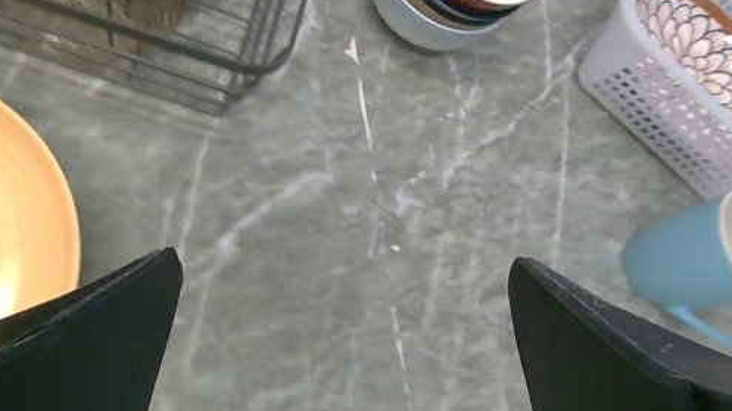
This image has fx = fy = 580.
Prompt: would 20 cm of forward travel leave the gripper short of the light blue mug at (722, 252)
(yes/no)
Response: No

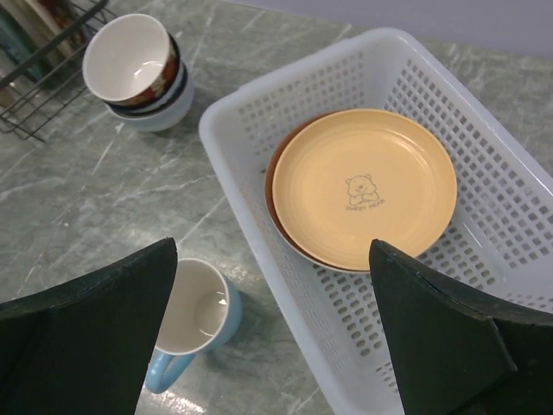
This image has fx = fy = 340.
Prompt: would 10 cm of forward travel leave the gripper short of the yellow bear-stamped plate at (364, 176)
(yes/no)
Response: Yes

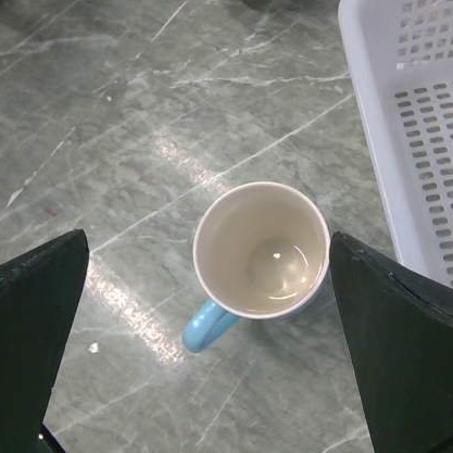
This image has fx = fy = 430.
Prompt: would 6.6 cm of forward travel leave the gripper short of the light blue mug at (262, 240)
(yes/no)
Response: Yes

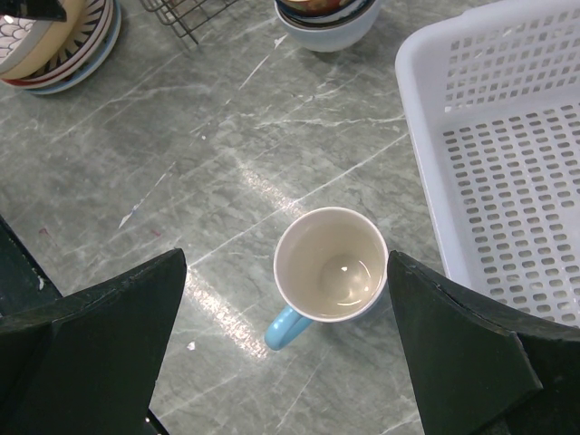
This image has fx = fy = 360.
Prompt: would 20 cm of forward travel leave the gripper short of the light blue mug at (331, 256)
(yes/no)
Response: No

